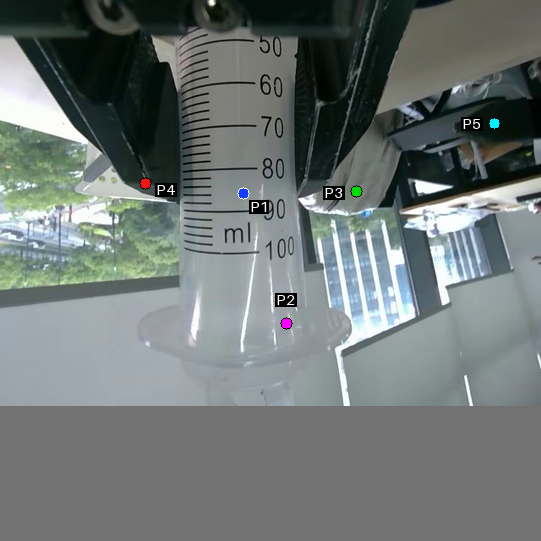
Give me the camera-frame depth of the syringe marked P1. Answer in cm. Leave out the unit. 8.3
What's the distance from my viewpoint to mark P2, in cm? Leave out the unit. 8.6
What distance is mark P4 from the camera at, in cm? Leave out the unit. 7.6
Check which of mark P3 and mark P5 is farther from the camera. mark P3
